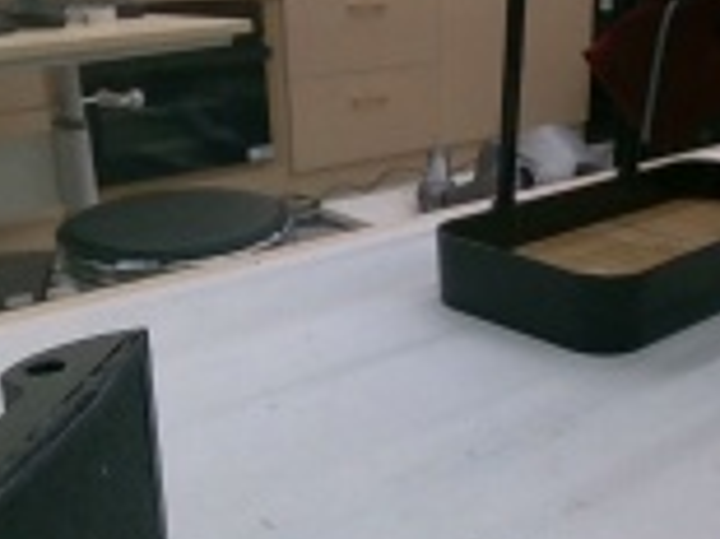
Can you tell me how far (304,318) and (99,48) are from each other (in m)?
1.24

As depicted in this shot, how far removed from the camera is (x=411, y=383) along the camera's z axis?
33.9 cm

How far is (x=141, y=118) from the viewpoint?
108.35 inches

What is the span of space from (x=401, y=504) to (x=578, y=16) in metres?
3.42

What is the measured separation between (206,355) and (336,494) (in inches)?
4.41

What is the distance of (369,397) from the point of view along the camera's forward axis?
0.33 metres

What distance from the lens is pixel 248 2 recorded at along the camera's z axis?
2849 mm

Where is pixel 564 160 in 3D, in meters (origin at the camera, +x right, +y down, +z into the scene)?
(0.524, -0.275, 2.559)

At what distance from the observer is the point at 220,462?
0.29m

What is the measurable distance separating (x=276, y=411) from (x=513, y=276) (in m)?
0.11

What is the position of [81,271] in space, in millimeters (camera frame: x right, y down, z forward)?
(-350, 6, 1319)

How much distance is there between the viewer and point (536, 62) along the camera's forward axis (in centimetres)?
340.9

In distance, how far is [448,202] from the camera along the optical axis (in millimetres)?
2683

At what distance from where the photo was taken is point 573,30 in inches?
136.64

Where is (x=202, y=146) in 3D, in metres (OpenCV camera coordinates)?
(-0.428, -0.335, 2.872)

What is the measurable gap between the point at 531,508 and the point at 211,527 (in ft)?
0.27

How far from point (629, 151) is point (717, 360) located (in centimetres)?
16.8

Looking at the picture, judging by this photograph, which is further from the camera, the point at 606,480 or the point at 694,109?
the point at 694,109

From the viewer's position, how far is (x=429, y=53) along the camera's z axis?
316.8 centimetres

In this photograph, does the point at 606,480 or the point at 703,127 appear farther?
the point at 703,127
